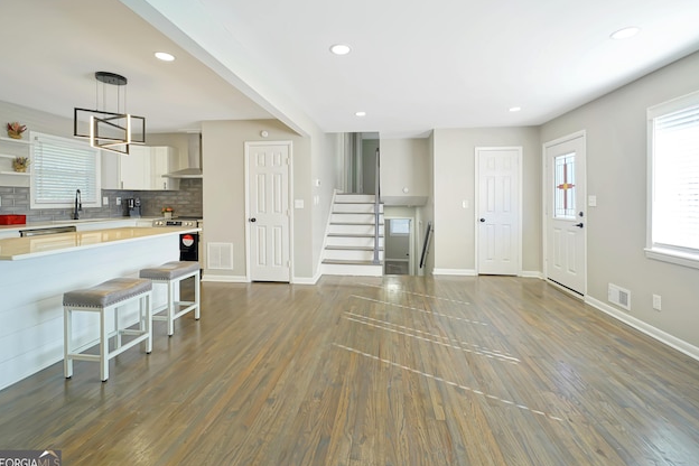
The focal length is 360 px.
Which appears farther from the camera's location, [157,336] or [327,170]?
[327,170]

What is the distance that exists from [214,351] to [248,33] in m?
2.42

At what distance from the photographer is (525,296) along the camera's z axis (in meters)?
4.62

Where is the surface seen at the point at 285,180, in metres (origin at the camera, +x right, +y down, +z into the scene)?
(-0.95, -0.77, 5.37)

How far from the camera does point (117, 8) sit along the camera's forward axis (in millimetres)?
2285

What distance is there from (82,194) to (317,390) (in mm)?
5446

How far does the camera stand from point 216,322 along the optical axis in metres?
3.63

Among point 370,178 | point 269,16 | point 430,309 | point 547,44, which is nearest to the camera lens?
point 269,16

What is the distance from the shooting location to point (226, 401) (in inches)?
84.5

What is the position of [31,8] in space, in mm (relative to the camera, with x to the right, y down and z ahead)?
(-2040, -1442, 2340)

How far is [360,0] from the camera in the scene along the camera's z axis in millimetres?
2202

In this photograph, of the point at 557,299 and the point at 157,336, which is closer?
the point at 157,336

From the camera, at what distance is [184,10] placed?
2095 mm

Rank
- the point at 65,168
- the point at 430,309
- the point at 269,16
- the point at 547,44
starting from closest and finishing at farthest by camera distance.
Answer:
the point at 269,16 < the point at 547,44 < the point at 430,309 < the point at 65,168

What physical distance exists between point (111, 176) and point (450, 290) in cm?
573

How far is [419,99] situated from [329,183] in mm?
3085

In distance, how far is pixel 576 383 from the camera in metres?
2.37

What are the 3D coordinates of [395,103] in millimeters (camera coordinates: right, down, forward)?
(570, -1589, 4486)

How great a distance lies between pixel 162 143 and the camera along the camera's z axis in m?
6.38

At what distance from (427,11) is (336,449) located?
258cm

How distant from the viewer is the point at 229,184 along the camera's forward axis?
5.43 metres

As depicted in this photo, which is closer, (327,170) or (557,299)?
(557,299)

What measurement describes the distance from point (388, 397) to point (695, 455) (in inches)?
57.7
